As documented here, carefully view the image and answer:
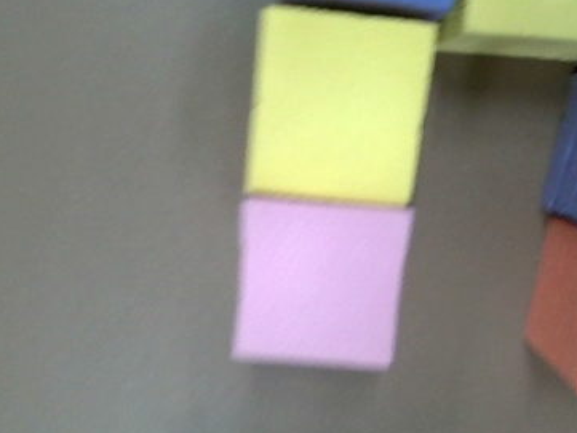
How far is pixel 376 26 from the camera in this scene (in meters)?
0.21

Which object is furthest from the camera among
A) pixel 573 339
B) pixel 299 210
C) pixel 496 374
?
pixel 496 374

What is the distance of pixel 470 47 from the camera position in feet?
0.82

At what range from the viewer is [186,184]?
0.28m

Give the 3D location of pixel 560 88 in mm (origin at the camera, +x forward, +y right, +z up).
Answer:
(274, 117, 54)

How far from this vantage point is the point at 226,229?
28.3 cm

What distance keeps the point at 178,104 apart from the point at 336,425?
0.17m

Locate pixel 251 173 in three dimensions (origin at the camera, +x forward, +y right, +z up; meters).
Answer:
(0.221, -0.013, 0.015)

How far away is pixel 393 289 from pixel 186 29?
14.0 centimetres

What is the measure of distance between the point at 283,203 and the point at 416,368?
12.6 cm

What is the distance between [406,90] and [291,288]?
79mm

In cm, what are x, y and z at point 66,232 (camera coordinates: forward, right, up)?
(28.2, -10.2, -0.7)

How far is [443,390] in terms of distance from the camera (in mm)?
296

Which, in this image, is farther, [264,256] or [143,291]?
[143,291]

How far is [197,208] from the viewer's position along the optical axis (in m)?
0.28

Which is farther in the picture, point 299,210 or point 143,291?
point 143,291

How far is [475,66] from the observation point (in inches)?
10.70

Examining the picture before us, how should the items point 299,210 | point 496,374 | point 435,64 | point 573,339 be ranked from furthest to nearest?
point 496,374
point 435,64
point 573,339
point 299,210

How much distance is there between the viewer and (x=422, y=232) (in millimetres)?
284

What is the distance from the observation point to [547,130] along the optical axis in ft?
0.91

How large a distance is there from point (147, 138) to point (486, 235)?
0.519 feet

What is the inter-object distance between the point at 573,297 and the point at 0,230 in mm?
251

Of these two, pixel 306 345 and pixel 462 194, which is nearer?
pixel 306 345
